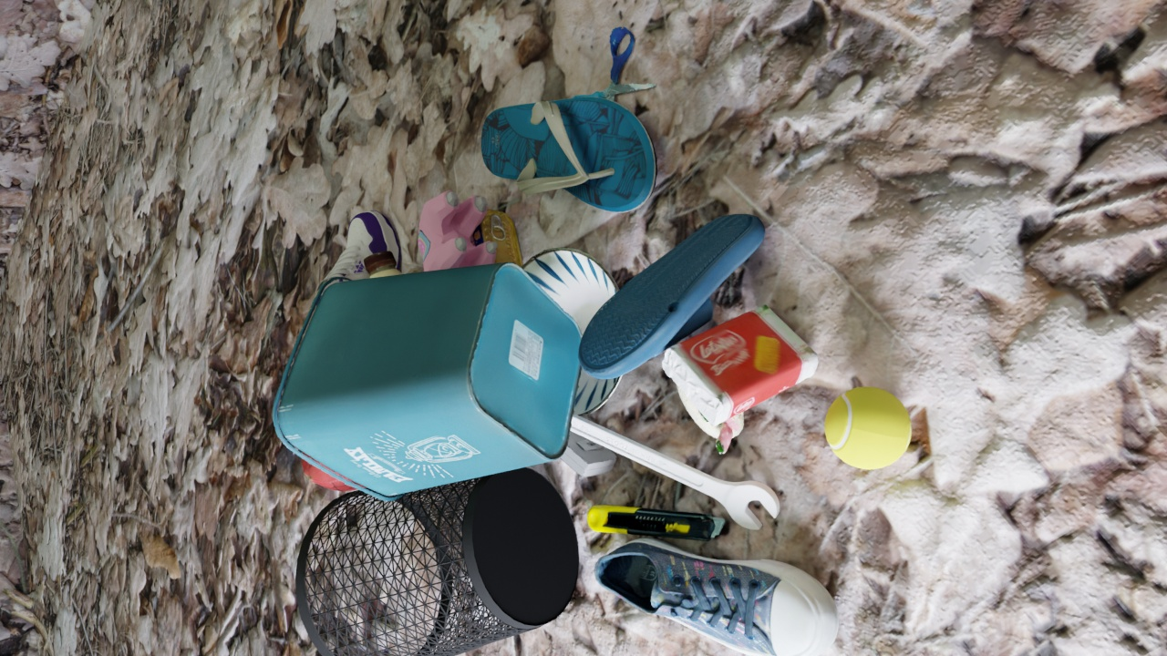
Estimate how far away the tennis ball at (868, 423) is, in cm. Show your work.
Edges: (824, 428), (912, 428)
Actual span across the line of sight ≈ 7.0 cm
Apparent span = 912 − 824 = 88 px
Focal length ≈ 840 px
Depth = focal length × actual span / apparent span = 840 × 7.0 / 88 = 66.8 cm
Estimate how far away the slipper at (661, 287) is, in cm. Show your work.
Edges: (580, 363), (764, 229)
Actual span across the line of sight ≈ 20.7 cm
Apparent span = √((764 − 580)² + (363 − 229)²) = 228 px
Depth = focal length × actual span / apparent span = 840 × 20.7 / 228 = 76.3 cm
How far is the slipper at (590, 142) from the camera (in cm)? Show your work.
Edges: (483, 122), (655, 176)
Actual span across the line of sight ≈ 20.3 cm
Apparent span = √((655 − 483)² + (176 − 122)²) = 180 px
Depth = focal length × actual span / apparent span = 840 × 20.3 / 180 = 94.7 cm
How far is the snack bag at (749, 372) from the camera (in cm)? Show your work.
Edges: (685, 398), (800, 337)
Actual span across the line of sight ≈ 11.2 cm
Apparent span = √((800 − 685)² + (398 − 337)²) = 130 px
Depth = focal length × actual span / apparent span = 840 × 11.2 / 130 = 72.4 cm
